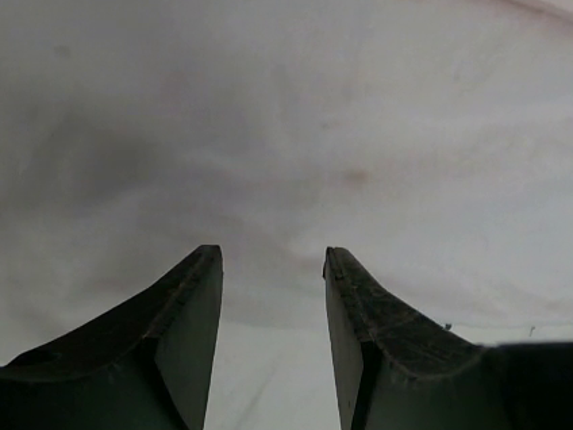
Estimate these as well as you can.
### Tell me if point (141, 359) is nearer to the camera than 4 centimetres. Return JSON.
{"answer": false}

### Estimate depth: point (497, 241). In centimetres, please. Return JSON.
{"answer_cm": 23.7}

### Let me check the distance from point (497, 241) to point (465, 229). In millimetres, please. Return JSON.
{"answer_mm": 22}

